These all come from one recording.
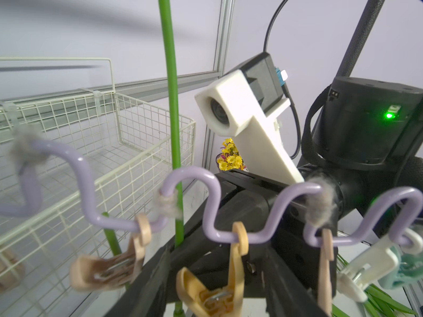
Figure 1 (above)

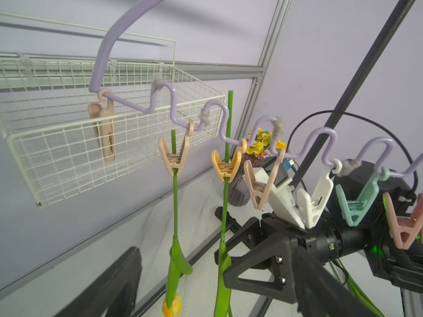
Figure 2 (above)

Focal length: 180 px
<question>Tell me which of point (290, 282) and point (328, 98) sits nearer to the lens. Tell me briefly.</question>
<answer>Point (290, 282), by the look of it.</answer>
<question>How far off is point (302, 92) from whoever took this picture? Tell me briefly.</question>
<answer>About 24.5 inches.</answer>
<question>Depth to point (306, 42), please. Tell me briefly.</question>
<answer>Around 22.5 inches.</answer>
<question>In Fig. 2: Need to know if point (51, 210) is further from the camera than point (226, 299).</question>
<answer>Yes.</answer>
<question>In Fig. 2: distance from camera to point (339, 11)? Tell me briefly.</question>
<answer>Around 19.5 inches.</answer>
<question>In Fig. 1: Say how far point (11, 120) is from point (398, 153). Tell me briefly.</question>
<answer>About 13.9 inches, straight-line.</answer>
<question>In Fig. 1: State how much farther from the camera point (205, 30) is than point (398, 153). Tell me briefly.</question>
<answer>14.4 inches behind.</answer>
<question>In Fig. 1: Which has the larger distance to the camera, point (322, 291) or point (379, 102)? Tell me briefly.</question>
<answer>Point (379, 102) sits farther back.</answer>
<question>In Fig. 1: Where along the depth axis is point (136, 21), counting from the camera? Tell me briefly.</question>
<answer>It's roughly 12.0 inches from the lens.</answer>
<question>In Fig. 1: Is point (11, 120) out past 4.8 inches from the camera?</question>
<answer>Yes.</answer>
